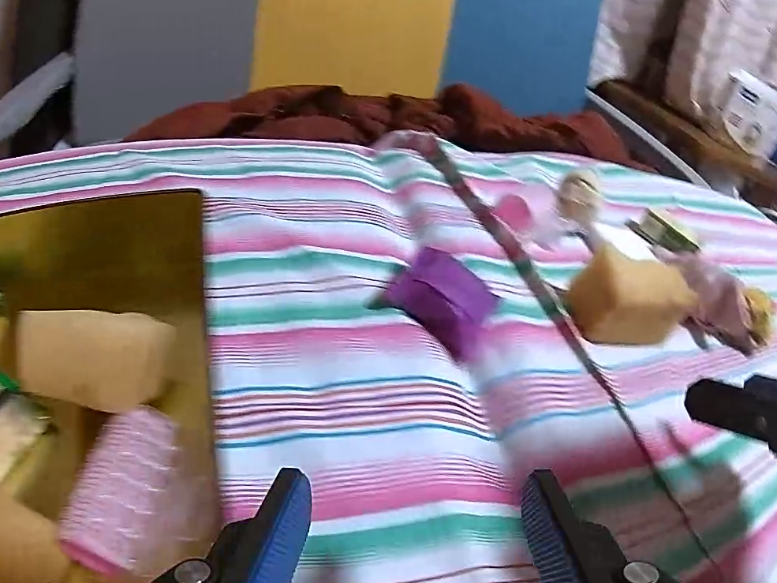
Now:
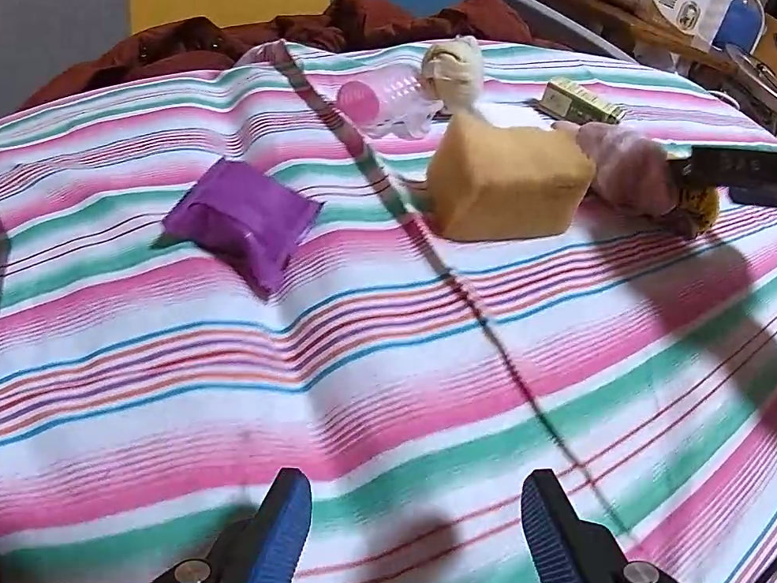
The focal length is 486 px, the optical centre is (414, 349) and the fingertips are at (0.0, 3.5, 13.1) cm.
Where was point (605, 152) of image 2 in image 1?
[696, 280]
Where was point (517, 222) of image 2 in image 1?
[637, 333]
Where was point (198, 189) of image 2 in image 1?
[415, 268]
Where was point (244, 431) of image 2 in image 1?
[467, 462]
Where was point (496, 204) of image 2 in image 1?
[628, 319]
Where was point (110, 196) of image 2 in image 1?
[313, 251]
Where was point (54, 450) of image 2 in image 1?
[302, 457]
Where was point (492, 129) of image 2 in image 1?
[629, 261]
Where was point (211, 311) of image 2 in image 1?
[427, 368]
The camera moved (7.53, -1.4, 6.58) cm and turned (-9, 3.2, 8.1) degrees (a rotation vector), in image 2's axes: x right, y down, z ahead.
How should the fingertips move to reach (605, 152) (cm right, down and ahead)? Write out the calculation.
Same point in image 1: (696, 280)
Lens distortion: too large to triangulate
Estimated depth ≈ 28.2 cm
Right of the camera ≈ 12.5 cm
Down from the camera ≈ -12.9 cm
Offset = (right, down, depth) − fingertips = (12.5, -12.9, 28.2) − (0.0, 3.5, 13.1) = (12.5, -16.4, 15.1) cm
Between the fingers? no
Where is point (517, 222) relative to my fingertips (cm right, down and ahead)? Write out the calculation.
Same point in image 1: (637, 333)
Lens distortion: too large to triangulate
Estimated depth ≈ 24.0 cm
Right of the camera ≈ 5.3 cm
Down from the camera ≈ -6.5 cm
Offset = (right, down, depth) − fingertips = (5.3, -6.5, 24.0) − (0.0, 3.5, 13.1) = (5.3, -10.0, 10.9) cm
Between the fingers? no
